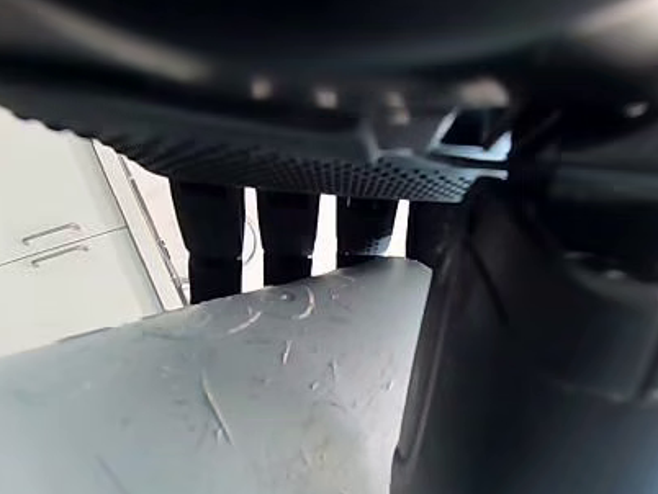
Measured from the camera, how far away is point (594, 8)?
0.049 m

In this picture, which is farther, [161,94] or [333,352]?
[333,352]

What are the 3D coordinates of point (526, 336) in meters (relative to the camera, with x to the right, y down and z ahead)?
(0.021, 0.009, 0.050)

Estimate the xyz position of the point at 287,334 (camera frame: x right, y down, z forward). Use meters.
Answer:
(-0.009, 0.019, 0.106)

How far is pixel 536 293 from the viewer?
0.049 meters

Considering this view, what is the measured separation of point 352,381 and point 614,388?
61 millimetres

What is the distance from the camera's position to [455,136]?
0.217 ft

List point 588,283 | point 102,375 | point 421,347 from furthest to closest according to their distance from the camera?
point 102,375 → point 421,347 → point 588,283

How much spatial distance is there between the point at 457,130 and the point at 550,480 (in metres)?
0.044

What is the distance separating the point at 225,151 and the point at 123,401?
0.172 feet

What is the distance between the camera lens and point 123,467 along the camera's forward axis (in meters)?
0.085

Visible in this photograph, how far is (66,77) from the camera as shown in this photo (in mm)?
55

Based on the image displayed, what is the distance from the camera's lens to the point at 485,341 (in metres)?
0.054

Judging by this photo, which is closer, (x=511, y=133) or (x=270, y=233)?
(x=511, y=133)

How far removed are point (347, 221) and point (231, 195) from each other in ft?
0.098

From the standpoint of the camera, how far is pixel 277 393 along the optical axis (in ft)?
0.321

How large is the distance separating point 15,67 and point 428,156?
4.9 cm

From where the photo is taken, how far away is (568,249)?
0.049 meters

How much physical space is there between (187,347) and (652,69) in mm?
90

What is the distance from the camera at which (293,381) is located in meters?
0.100

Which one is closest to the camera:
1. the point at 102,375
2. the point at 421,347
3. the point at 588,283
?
the point at 588,283

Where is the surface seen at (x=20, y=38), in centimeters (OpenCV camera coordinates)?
(-2.9, -1.9, 5.4)
